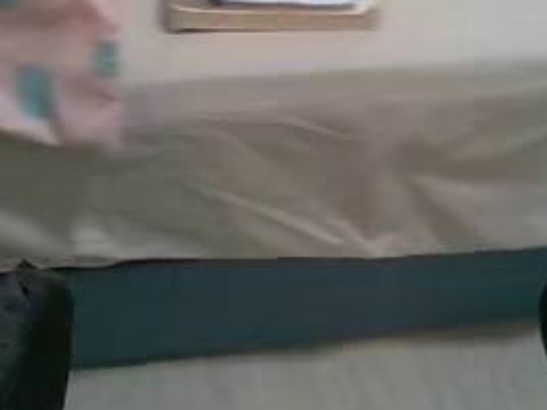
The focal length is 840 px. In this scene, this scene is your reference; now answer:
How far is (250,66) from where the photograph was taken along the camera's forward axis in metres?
0.746

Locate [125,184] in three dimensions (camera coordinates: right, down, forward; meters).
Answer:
(-0.137, -0.018, 0.769)

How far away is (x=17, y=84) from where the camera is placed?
670mm

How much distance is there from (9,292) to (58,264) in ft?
2.452

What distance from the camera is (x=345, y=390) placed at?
3.330 feet

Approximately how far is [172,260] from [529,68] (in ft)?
1.299

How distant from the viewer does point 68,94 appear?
0.674 m

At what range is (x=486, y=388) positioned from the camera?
1.035 meters

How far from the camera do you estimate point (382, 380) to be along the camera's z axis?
1.030 m

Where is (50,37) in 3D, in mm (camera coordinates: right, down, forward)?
(-178, -132, 660)

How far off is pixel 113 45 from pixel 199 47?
0.107 m

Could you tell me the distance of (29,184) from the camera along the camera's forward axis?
29.32 inches

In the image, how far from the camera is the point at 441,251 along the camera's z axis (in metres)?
0.924

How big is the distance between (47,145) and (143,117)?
8.8 cm

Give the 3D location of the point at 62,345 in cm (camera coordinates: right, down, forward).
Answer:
(-2.5, 1.7, 9.9)

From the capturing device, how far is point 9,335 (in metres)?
0.085

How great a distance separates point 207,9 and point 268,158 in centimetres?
14.7
